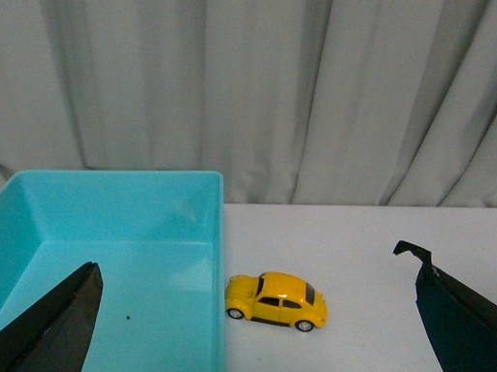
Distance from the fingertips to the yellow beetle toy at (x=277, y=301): 29.7 centimeters.
